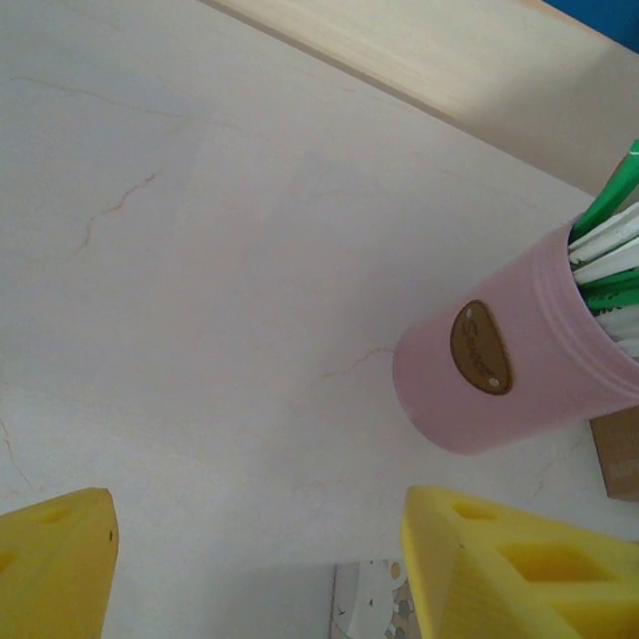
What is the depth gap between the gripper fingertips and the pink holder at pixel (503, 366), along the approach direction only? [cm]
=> 18.3
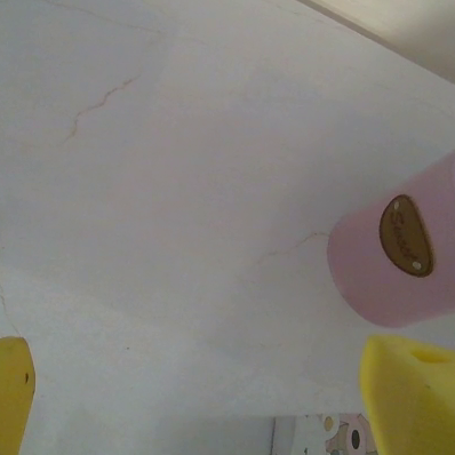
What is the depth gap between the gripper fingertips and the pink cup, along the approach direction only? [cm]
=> 17.6
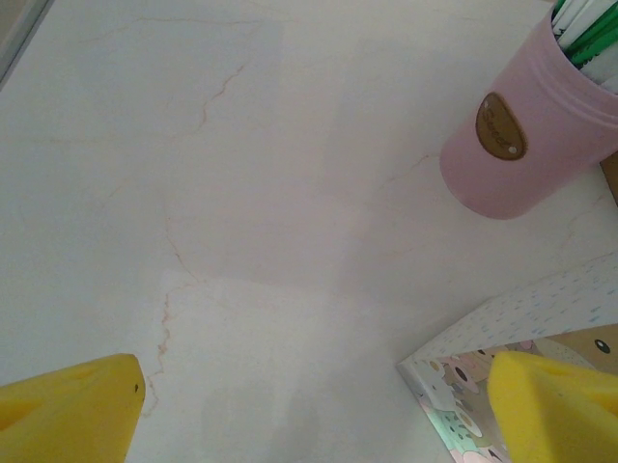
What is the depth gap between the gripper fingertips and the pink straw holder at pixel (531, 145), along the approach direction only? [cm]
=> 20.4
